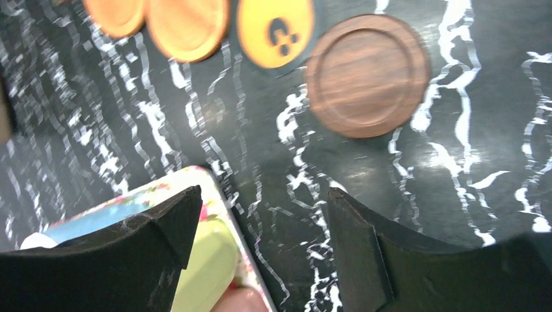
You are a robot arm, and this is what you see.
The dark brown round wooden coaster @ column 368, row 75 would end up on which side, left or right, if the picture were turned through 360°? right
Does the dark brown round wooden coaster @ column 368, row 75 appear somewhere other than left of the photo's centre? yes
